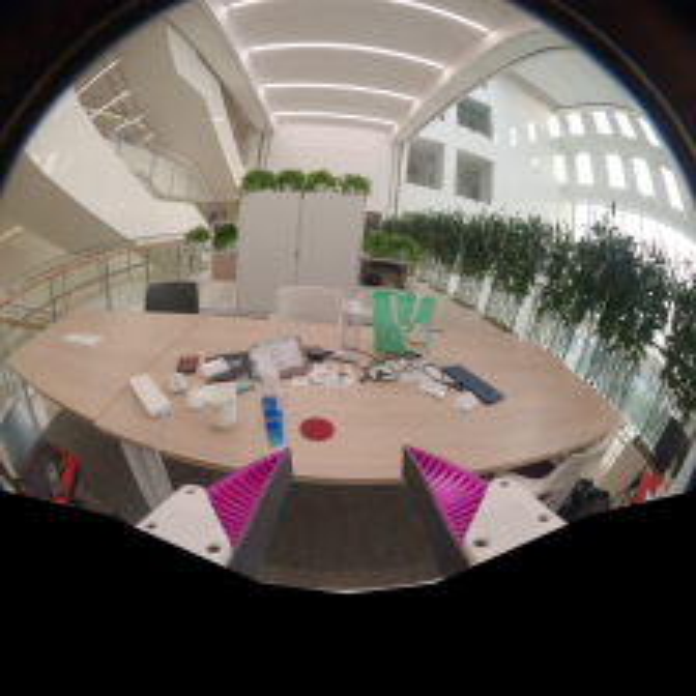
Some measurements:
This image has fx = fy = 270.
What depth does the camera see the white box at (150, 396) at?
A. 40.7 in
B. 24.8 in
B
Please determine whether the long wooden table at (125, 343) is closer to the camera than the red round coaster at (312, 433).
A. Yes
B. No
B
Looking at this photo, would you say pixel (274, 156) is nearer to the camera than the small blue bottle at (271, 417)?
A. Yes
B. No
B
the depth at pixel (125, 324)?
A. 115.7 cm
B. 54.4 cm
A
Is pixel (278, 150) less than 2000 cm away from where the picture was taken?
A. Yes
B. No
A
